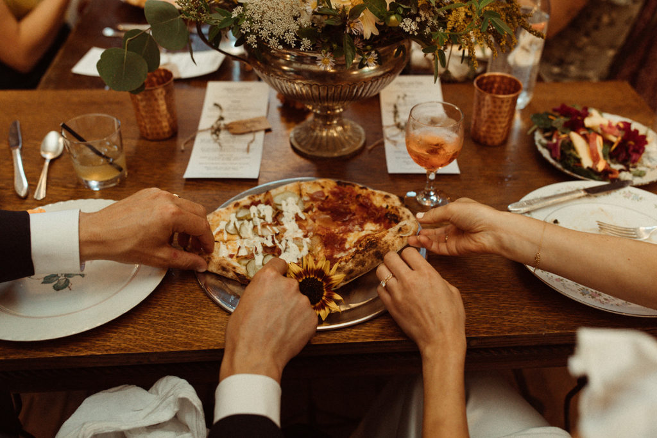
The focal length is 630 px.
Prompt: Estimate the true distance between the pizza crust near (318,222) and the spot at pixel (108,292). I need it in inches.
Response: roughly 11.6 inches

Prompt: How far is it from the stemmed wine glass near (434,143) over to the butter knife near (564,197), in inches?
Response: Roughly 8.6 inches.

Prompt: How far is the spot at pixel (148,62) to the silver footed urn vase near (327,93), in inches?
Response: It's about 11.0 inches.

